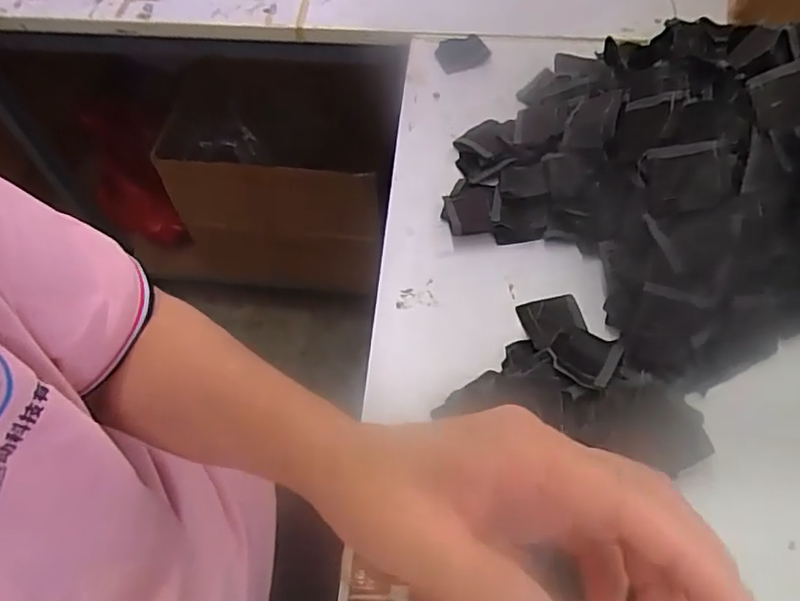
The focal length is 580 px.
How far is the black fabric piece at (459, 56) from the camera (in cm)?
65.7
